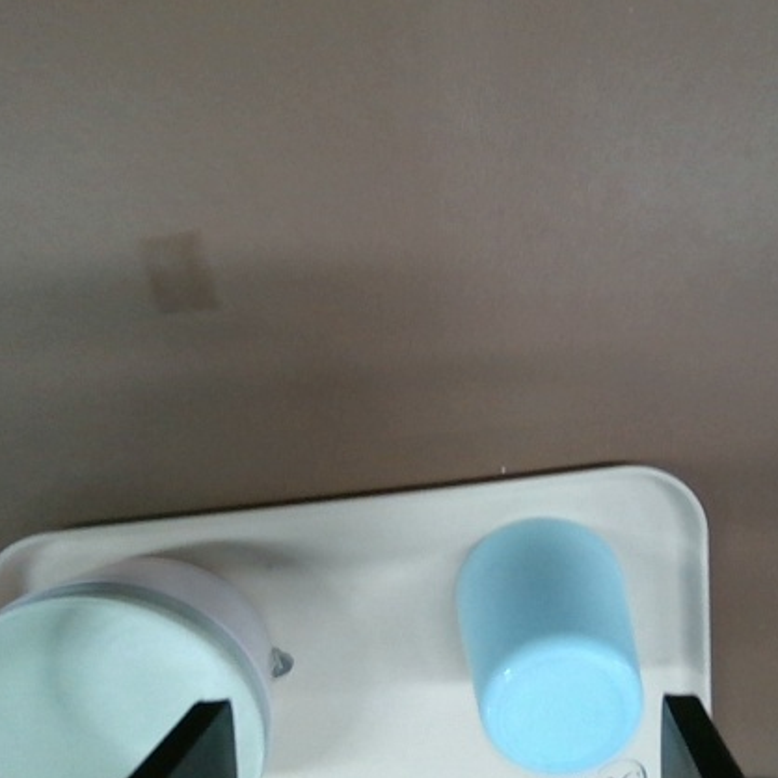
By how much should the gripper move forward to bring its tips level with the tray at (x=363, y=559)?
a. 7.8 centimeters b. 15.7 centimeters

b

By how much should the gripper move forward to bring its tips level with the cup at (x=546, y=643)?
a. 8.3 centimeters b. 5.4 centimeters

a

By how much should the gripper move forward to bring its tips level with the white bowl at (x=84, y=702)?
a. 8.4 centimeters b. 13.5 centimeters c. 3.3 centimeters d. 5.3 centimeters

b

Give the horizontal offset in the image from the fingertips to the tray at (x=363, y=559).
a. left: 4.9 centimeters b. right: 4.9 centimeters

a

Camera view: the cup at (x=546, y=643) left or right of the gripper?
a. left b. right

b

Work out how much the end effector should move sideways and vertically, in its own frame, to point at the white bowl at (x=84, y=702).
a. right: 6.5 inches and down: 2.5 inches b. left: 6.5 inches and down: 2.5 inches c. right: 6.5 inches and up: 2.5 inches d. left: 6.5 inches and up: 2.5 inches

b

